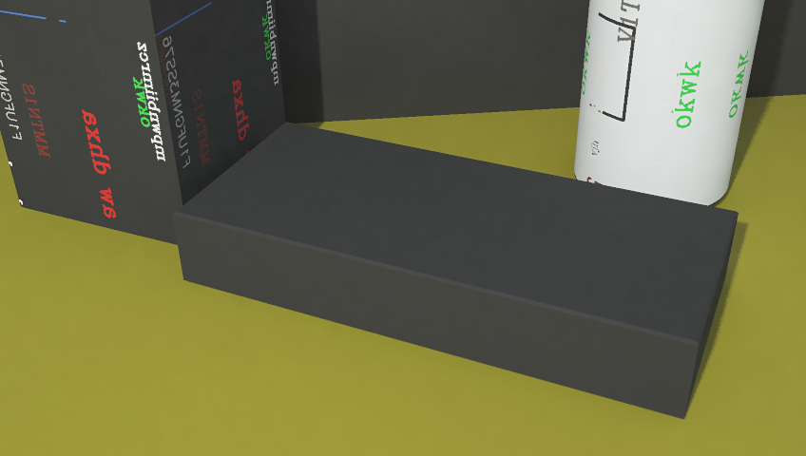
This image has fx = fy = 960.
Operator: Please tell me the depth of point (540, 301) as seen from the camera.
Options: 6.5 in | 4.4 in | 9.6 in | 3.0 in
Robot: 9.6 in
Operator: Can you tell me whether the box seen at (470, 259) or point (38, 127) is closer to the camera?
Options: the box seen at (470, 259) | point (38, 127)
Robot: the box seen at (470, 259)
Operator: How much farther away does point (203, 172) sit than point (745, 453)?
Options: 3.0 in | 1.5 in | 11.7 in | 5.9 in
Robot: 3.0 in
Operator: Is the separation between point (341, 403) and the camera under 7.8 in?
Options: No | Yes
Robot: No
